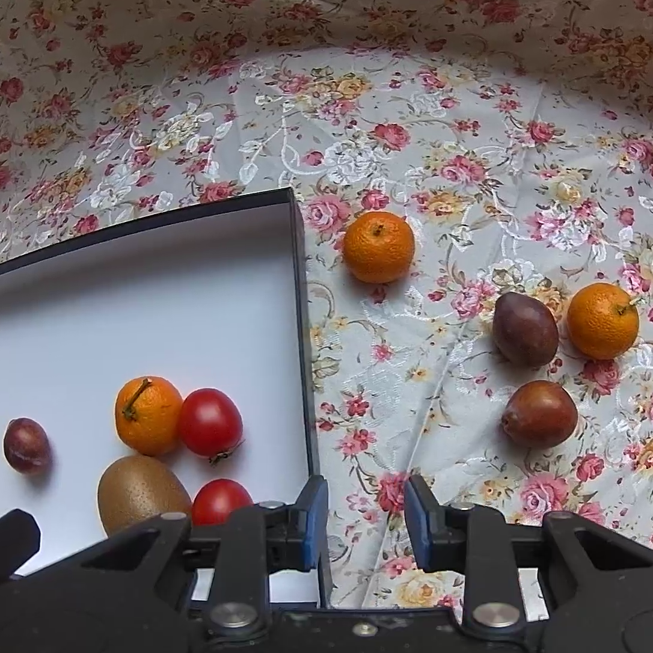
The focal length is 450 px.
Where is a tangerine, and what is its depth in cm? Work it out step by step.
Position in the image: (380, 241)
Edges: (378, 211), (378, 283)
Apparent size = 283 − 211 = 72 px
Real size ≈ 4.0 cm
Depth = focal length × real size ÷ apparent size = 450 × 4.0 ÷ 72 = 25.0 cm
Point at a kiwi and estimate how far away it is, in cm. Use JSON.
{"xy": [139, 487], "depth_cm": 20.1}
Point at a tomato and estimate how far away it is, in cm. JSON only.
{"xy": [210, 420], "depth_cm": 21.9}
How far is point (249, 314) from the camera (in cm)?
25.4
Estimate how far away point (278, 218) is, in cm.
24.2
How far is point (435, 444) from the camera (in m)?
0.237
